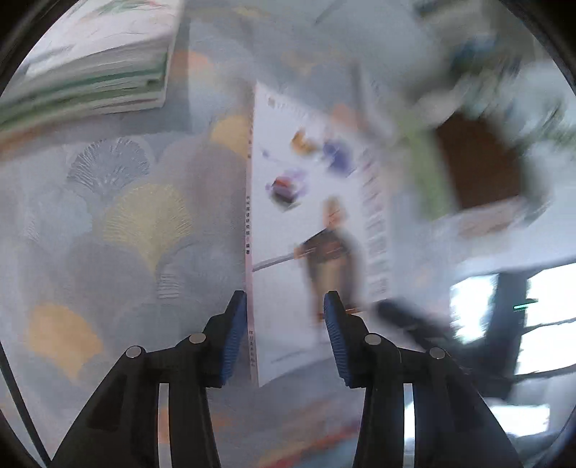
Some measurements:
What's the camera depth reading for the surface at (310, 401), in centimetres? About 13.7 cm
What's the camera depth reading for the surface at (279, 140), in centimetres? About 15.5 cm
What's the camera depth reading for the surface at (177, 226), in centimetres? About 10.5 cm
What's the camera depth reading for the surface at (402, 220), in centimetres? About 25.0 cm
What's the camera depth reading for the surface at (415, 108), in centimetres? About 43.4 cm
What's the camera depth reading for the surface at (306, 148), in centimetres? About 17.0 cm
What's the camera depth reading for the surface at (424, 288), in centimetres? About 26.9 cm
